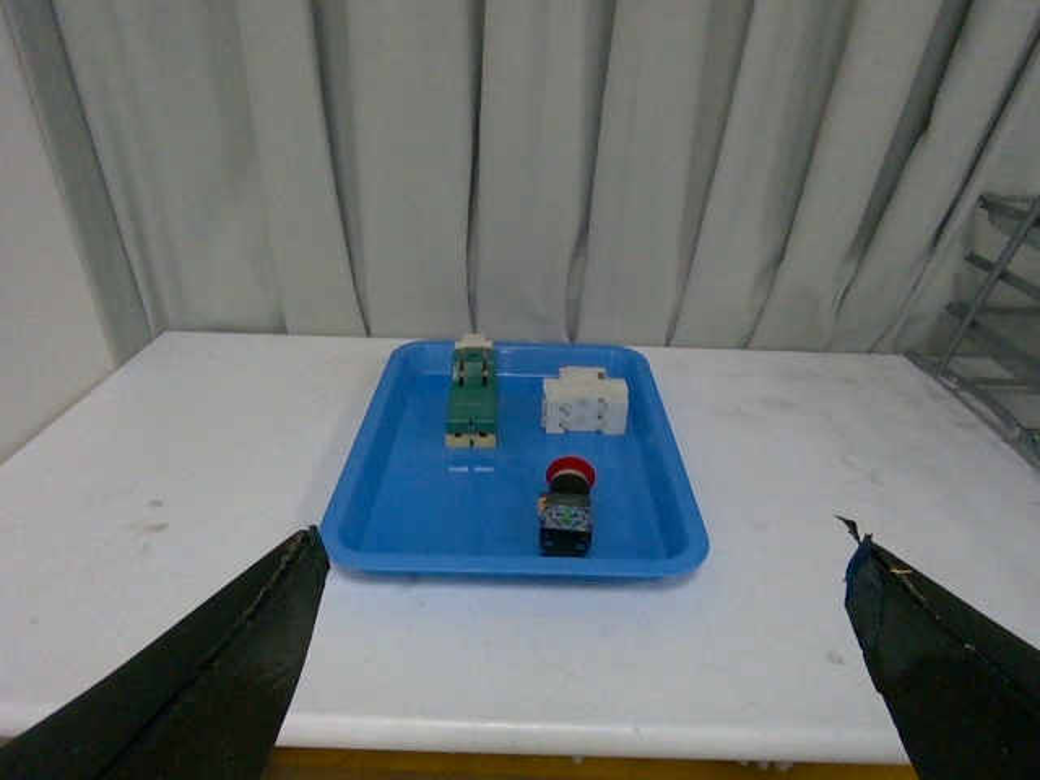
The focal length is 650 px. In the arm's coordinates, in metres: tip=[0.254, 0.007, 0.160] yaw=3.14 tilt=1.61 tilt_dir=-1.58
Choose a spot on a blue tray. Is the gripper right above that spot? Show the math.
Blue tray: pixel (420, 504)
Where the gripper would land: below the picture
Gap right in the picture ≈ -0.077 m
Gap up in the picture ≈ 0.334 m
Picture right, in the arm's axes = (cos(yaw), sin(yaw)) = (cos(3.14), sin(3.14)) = (-1.000, 0.002)
Picture up, in the arm's axes = (-sin(yaw), cos(yaw)) = (-0.002, -1.000)
Move = gap right × picture right + gap up × picture up = -0.077 × (-1.000, 0.002) + 0.334 × (-0.002, -1.000) = (0.076, -0.334) m
New position = tip + move = (0.254, 0.007) + (0.076, -0.334) = (0.330, -0.327) m
Length of the move = √(0.076² + (-0.334)²) = 0.343 m
Lined up (within 0.02 m)? 0.343 ≥ 0.02, so no
